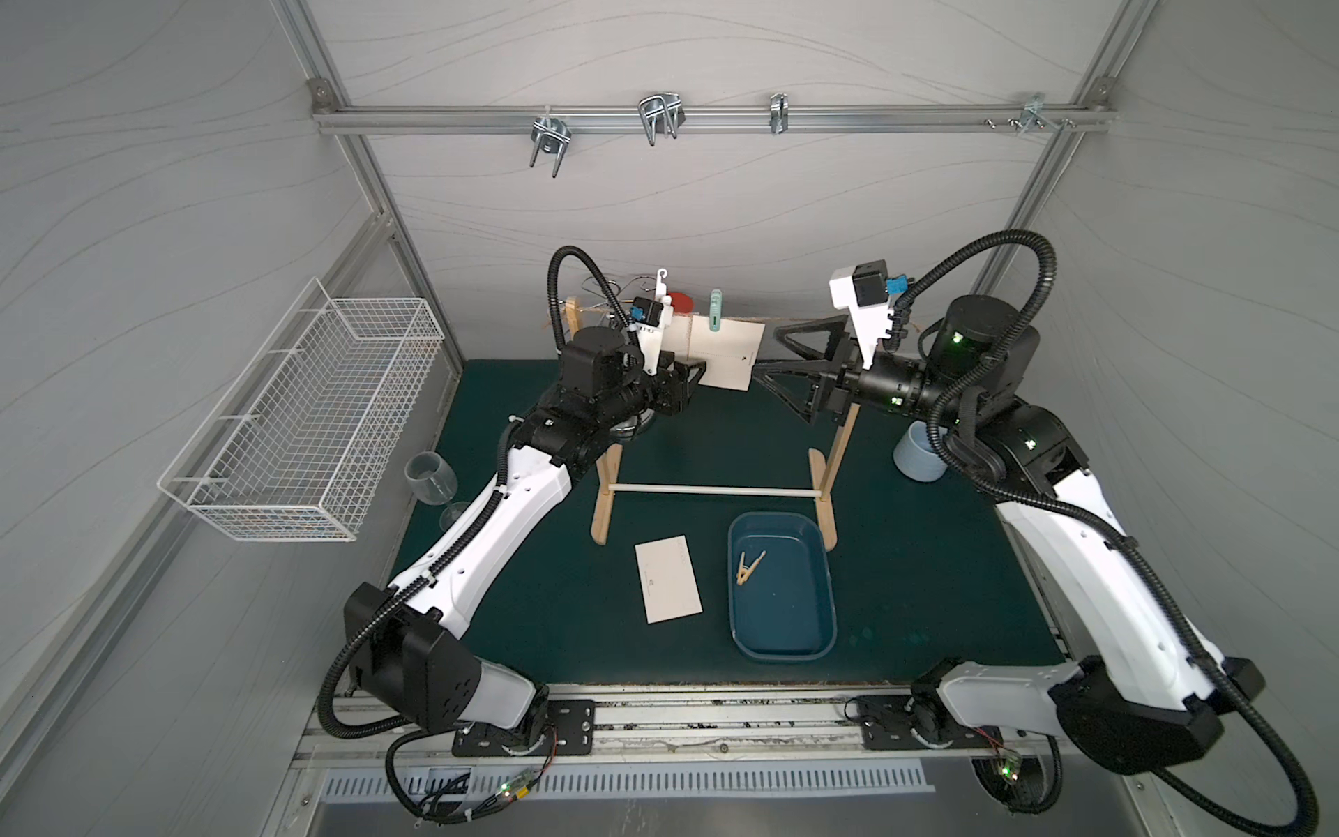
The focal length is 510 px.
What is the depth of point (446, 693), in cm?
42.3
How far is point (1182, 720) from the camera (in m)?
0.37
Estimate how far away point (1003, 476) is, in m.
0.42
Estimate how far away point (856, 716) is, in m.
0.76
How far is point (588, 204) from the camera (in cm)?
94.7
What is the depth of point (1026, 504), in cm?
41.7
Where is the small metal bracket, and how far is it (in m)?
(780, 121), 0.796 m
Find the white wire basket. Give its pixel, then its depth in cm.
(329, 402), 73.6 cm
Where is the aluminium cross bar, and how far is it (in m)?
(1084, 117), 0.806 m
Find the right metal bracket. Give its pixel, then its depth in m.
(1033, 114), 0.786 m
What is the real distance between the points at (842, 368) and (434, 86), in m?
0.79
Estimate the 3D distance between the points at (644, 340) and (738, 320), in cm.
13.8
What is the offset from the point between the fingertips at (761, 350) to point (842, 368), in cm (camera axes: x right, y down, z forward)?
6.4, 2.5, -7.3
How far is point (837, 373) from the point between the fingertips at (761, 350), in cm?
10.5
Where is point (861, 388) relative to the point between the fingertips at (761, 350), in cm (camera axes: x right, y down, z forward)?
8.8, 4.3, -5.3
